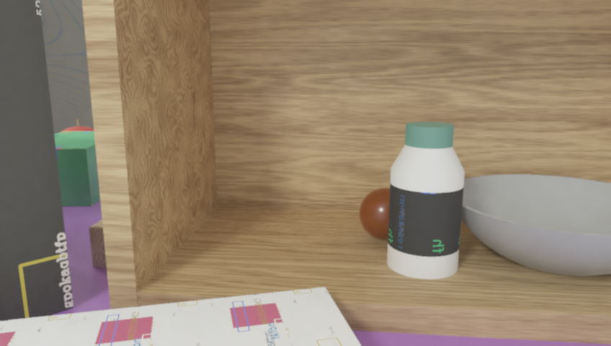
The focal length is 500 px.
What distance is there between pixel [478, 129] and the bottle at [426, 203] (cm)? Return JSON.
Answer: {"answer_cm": 15.4}
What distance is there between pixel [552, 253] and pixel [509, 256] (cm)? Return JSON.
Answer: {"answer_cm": 3.4}
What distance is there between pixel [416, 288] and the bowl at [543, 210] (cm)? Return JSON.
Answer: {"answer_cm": 16.7}
